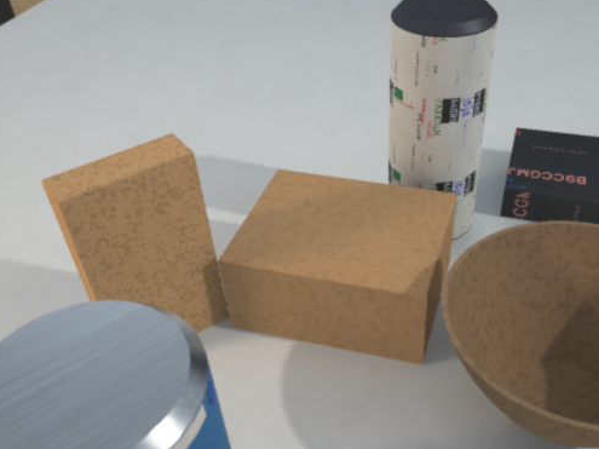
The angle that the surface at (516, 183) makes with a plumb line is 89 deg.
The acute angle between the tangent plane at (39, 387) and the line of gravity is 90 deg.
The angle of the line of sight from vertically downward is 53 deg.
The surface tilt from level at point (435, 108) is 90 deg.
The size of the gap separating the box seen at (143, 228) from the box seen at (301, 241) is 5mm.
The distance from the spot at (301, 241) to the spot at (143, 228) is 77mm.
